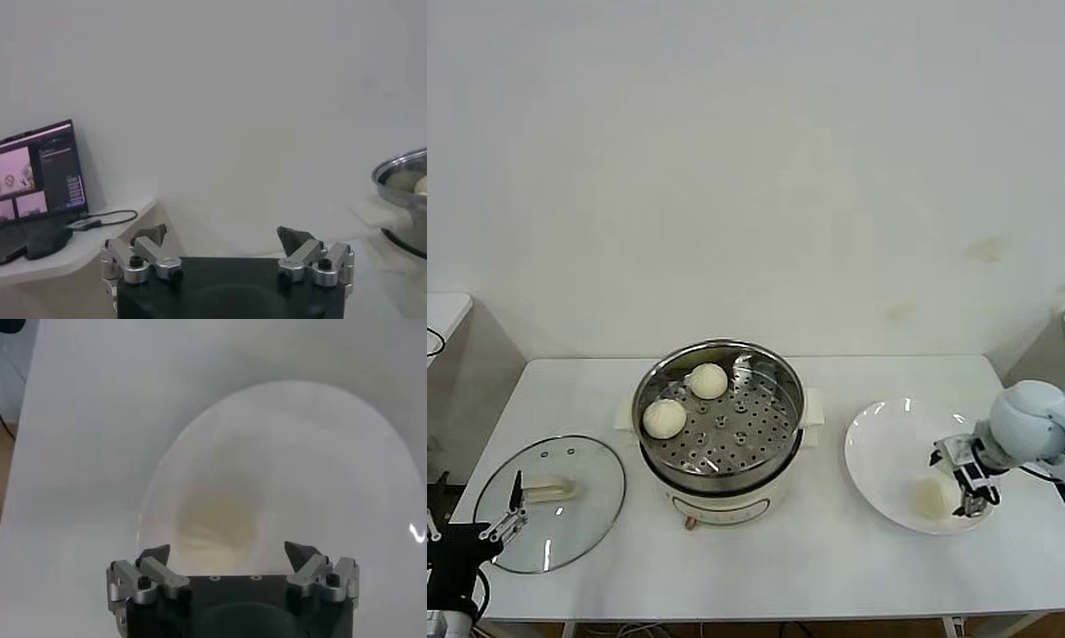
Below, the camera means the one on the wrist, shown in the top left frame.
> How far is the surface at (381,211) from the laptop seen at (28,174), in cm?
The laptop seen at (28,174) lies at a distance from the surface at (381,211) of about 87.1 cm.
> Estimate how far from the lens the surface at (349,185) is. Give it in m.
The surface at (349,185) has a depth from the camera of 0.667 m.
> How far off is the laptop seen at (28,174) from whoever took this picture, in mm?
From the lens, the laptop seen at (28,174) is about 812 mm away.
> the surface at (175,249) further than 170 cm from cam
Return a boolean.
False
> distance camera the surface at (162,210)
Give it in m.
The surface at (162,210) lies at roughly 0.768 m from the camera.
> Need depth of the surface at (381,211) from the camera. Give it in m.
The surface at (381,211) appears at a camera distance of 0.348 m.
